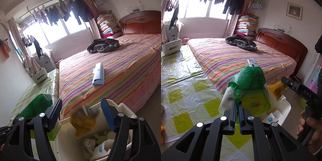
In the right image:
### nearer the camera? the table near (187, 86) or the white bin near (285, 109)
the table

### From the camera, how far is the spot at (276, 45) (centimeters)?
186.2 centimeters

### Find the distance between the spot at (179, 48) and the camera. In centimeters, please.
49.4 centimeters

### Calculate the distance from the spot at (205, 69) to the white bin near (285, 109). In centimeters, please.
47.3 centimeters

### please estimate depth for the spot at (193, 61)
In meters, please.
0.394 meters

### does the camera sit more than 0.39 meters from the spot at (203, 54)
yes

